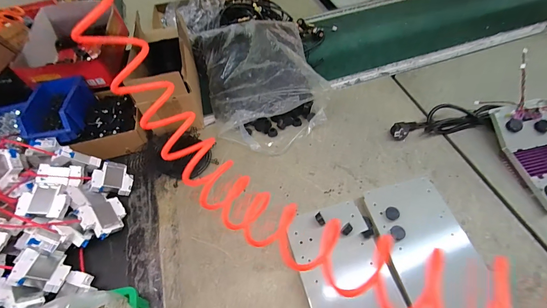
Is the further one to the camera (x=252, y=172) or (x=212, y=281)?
(x=252, y=172)

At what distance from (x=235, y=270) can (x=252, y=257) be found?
0.038m

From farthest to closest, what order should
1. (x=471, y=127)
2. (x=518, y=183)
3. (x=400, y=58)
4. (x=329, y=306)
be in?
(x=400, y=58), (x=471, y=127), (x=518, y=183), (x=329, y=306)

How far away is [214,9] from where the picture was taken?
2.800 ft

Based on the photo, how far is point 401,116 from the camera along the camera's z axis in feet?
2.381

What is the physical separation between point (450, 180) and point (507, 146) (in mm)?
152

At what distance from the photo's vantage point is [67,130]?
0.605 meters

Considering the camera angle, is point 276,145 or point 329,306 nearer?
point 329,306

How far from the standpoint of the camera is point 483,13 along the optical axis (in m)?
1.019

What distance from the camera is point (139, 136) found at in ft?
2.207

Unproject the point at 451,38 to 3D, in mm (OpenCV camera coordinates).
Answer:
(588, -379, 924)

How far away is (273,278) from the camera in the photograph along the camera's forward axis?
518 millimetres

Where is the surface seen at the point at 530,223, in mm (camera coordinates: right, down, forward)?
(514, 138, 561)

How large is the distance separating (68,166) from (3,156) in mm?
109

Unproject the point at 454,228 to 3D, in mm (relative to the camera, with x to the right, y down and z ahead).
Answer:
(341, 140, 530)

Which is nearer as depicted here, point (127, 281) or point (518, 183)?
point (127, 281)

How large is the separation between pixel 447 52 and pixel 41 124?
1121 millimetres

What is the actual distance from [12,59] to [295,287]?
0.838 m

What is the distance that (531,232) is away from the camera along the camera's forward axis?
1.819 feet

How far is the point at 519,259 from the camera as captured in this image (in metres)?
0.515

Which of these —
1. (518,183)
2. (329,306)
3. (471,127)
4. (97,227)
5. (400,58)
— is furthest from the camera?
(400,58)

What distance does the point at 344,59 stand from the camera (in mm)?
867

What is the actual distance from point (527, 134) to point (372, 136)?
336 mm
